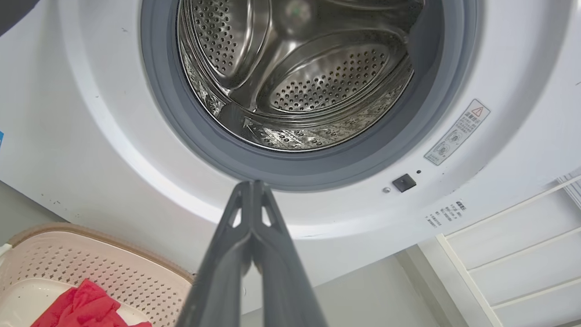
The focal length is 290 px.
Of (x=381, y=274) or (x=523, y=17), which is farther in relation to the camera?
(x=381, y=274)

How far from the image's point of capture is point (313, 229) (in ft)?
1.390

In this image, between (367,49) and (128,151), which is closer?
(128,151)

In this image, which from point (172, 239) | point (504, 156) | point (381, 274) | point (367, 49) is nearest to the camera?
point (504, 156)

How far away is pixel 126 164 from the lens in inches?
14.09

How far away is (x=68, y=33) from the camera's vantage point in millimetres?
272

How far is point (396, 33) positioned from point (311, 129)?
0.271 meters

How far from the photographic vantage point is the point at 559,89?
28.7 cm

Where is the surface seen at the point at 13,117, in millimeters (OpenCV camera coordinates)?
(-361, -61, 324)

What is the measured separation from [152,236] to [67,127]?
209 mm

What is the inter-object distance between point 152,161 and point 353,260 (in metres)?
0.332

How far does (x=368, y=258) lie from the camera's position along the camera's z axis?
1.450 feet

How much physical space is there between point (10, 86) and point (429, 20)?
1.582ft

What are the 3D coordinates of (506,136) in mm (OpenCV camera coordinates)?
(227, -28, 322)

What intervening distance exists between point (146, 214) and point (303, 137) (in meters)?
0.407

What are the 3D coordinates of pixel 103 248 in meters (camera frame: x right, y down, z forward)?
(-0.266, 0.122, 0.371)

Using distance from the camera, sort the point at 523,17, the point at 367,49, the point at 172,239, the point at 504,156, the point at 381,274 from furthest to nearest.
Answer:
the point at 381,274, the point at 367,49, the point at 172,239, the point at 504,156, the point at 523,17

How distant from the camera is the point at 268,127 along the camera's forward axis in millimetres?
726

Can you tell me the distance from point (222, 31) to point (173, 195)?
1.396 ft

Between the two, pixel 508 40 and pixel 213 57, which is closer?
pixel 508 40

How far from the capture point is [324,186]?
1.269ft

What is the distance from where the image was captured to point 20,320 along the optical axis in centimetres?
34.0

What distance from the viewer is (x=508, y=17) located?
10.63 inches
